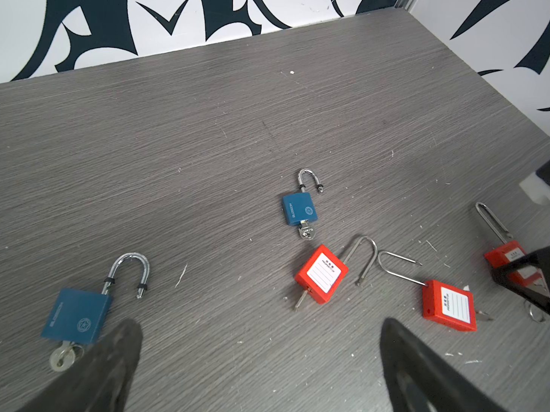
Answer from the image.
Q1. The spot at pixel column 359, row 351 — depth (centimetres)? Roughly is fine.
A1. 28 cm

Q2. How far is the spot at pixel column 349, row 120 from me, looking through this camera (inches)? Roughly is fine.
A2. 16 in

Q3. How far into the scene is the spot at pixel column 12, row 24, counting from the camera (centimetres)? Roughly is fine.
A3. 29 cm

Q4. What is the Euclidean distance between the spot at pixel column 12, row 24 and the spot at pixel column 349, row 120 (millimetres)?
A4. 486 mm

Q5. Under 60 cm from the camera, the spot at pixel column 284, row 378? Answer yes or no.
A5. yes

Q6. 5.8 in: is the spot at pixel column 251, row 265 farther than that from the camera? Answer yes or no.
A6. yes

